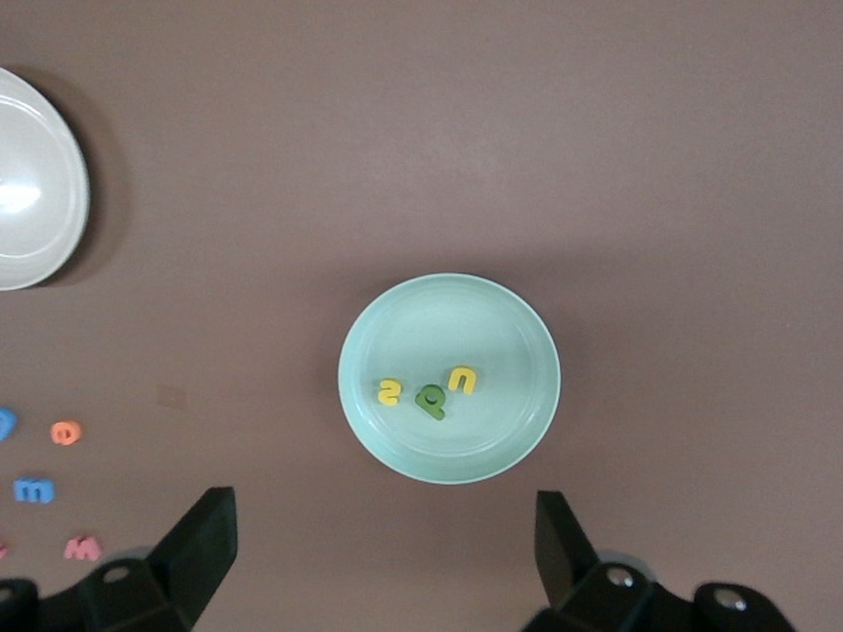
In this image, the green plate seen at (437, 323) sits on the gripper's right.
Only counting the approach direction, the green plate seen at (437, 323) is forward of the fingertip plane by 30.9 cm.
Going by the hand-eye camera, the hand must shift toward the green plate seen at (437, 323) up.
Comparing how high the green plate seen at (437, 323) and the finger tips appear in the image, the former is higher.
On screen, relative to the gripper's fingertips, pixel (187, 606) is lower.
